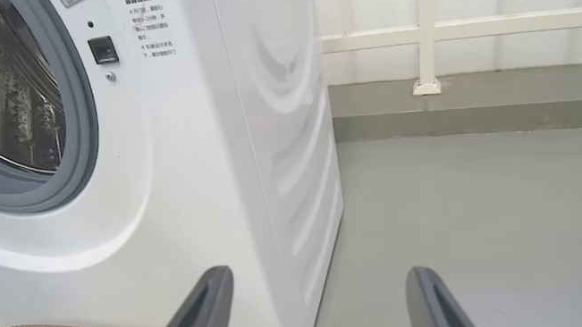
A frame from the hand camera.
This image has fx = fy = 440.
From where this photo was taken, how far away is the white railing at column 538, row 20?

100.5 cm.

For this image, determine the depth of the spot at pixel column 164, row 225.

44.2 cm.

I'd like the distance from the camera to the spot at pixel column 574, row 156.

89.1 cm.

